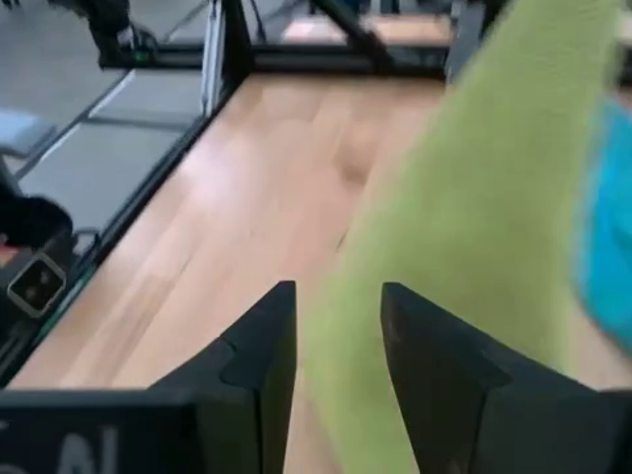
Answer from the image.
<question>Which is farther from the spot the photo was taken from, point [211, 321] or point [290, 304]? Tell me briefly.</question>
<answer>Point [211, 321] is the more distant one.</answer>
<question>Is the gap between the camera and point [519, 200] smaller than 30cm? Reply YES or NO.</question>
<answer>YES.</answer>
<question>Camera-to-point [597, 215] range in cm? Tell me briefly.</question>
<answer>It's 36.4cm away.</answer>
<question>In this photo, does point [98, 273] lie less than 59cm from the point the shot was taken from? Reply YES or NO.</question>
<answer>YES.</answer>
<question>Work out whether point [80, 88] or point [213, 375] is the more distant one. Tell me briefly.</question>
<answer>Point [80, 88], I'd say.</answer>
